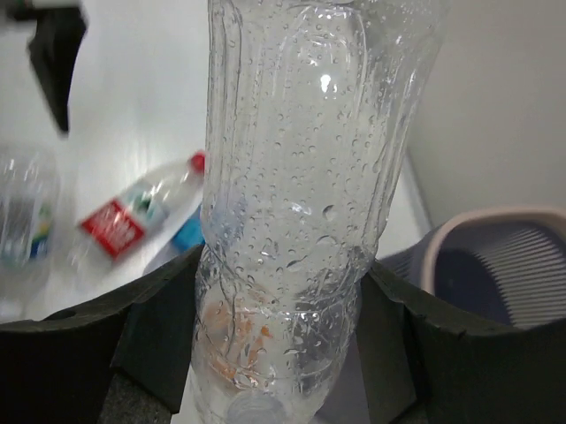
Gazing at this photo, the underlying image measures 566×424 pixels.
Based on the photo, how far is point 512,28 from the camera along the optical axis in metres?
0.548

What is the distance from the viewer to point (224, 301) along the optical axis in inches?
4.36

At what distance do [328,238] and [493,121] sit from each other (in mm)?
608

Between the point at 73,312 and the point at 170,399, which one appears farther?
the point at 170,399

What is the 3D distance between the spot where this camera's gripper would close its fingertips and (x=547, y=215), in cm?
33.2

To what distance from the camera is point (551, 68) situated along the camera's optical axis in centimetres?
50.3

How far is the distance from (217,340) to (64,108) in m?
0.281

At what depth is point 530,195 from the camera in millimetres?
544

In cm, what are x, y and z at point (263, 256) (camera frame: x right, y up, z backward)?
(-0.8, -1.4, -10.6)

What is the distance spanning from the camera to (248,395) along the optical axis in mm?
114

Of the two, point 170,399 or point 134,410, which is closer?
point 134,410

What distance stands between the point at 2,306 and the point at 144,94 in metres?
0.338

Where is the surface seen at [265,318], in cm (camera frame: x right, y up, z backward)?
(-0.8, -3.4, -10.8)

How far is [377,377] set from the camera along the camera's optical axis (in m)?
0.102

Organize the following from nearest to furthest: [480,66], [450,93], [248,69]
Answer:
[248,69]
[480,66]
[450,93]

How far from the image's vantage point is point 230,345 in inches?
4.36

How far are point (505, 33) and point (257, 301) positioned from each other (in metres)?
0.657

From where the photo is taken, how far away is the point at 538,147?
1.729 ft

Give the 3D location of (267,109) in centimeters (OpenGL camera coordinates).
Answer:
(-0.7, 2.8, -9.7)

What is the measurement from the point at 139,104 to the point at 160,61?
3.66 inches

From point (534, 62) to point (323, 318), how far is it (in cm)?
60.4

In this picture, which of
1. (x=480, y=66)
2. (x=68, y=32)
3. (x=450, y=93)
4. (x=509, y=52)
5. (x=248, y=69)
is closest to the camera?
(x=248, y=69)

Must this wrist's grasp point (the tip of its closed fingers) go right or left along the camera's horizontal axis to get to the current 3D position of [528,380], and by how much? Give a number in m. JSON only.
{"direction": "right", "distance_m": 0.035}

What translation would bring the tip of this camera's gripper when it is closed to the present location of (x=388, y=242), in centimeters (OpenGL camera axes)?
(18.3, -4.1, -48.0)

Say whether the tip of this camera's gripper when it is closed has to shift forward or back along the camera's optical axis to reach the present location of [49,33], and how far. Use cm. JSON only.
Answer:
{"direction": "forward", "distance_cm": 9.3}

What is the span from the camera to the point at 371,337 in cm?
10.8

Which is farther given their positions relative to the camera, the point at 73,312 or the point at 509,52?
the point at 509,52
